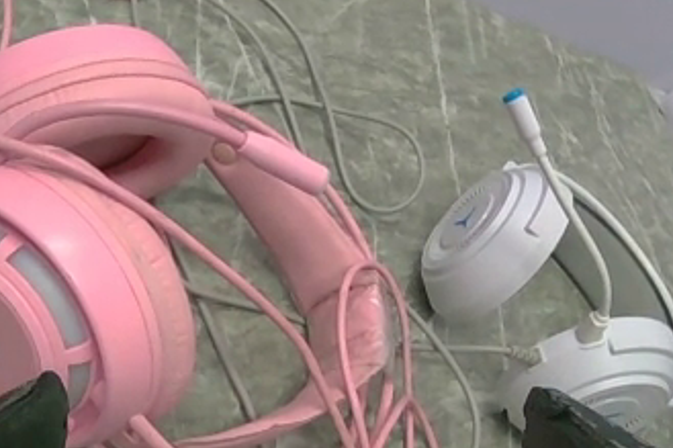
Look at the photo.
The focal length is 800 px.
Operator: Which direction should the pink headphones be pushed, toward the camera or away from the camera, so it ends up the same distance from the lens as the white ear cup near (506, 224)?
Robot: away from the camera
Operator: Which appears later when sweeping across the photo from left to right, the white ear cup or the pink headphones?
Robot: the white ear cup
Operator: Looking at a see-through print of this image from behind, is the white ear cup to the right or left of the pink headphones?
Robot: left
